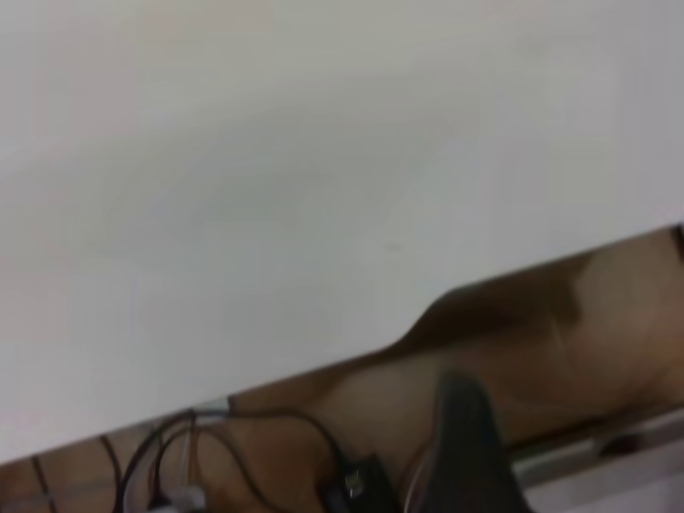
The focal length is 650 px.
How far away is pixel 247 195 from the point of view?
1.529 feet

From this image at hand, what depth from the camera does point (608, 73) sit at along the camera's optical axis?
483mm

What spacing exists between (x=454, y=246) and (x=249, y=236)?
0.144 meters

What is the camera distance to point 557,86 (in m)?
0.481

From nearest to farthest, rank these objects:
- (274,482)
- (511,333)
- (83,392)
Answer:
1. (83,392)
2. (274,482)
3. (511,333)

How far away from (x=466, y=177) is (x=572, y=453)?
1.545 ft

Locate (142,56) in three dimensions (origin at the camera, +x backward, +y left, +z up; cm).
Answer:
(-48.5, 15.2, 15.3)

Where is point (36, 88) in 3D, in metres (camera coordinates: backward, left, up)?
(-0.480, 0.227, 0.128)

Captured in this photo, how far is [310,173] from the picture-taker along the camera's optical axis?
469 mm

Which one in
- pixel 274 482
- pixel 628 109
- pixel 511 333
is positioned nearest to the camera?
pixel 628 109

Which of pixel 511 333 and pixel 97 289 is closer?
pixel 97 289

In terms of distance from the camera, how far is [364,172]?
0.469 m

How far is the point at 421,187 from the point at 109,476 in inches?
38.98

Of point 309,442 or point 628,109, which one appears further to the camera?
point 309,442

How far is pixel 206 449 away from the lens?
119.7cm

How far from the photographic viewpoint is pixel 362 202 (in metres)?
0.465

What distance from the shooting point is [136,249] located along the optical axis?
458 millimetres

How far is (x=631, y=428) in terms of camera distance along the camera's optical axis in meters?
0.831

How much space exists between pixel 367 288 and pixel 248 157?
0.418ft

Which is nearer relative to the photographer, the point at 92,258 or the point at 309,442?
the point at 92,258

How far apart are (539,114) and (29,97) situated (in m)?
0.369

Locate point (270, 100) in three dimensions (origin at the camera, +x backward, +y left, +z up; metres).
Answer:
(-0.479, 0.057, 0.119)

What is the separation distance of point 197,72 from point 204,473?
890 mm
